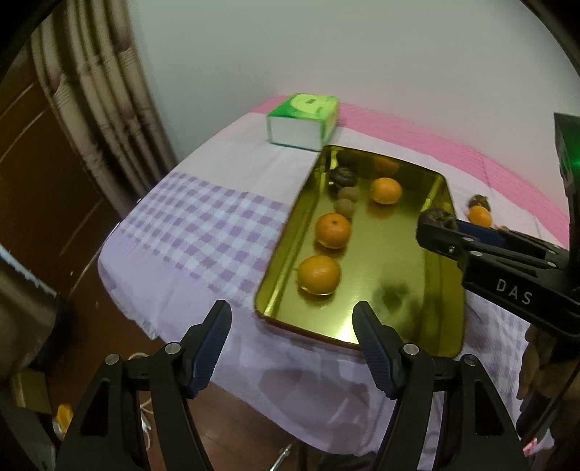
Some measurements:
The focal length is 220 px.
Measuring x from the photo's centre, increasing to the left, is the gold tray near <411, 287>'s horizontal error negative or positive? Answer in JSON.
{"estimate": "negative"}
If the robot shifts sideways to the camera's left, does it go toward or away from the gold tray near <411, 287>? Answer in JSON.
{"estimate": "away from"}
